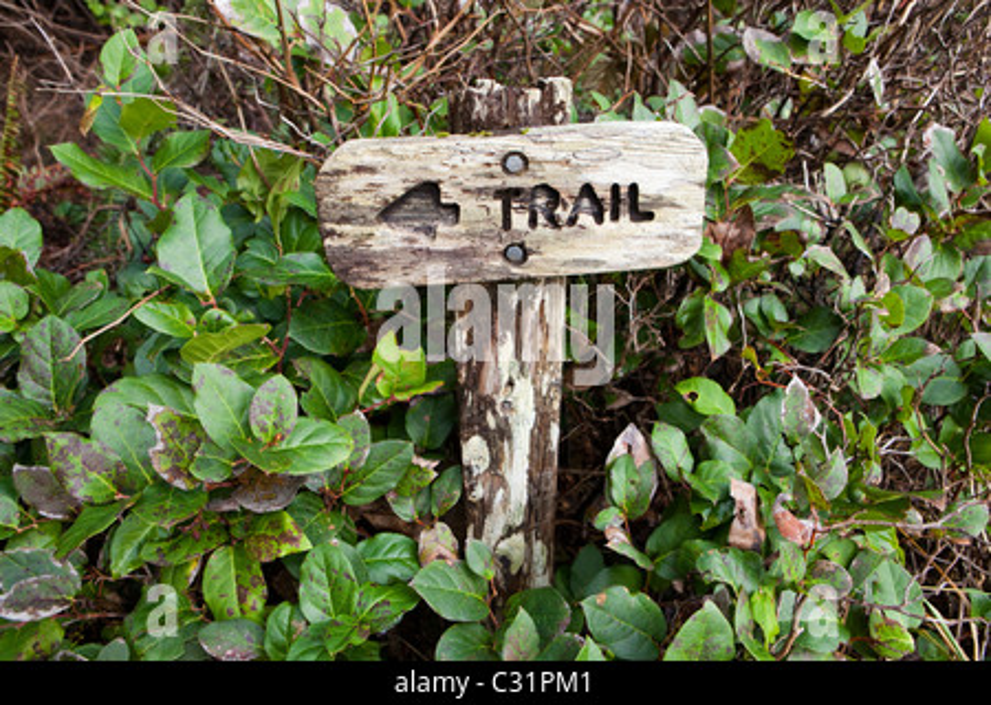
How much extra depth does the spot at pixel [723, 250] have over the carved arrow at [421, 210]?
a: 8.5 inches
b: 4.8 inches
b: 4.8 inches
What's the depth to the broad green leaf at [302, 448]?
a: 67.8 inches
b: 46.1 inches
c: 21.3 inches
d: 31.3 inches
d: 31.3 inches
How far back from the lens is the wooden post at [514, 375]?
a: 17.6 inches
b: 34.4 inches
b: 34.4 inches
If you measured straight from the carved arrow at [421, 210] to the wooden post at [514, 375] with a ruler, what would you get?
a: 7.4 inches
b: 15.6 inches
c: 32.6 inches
a: 7.4 inches
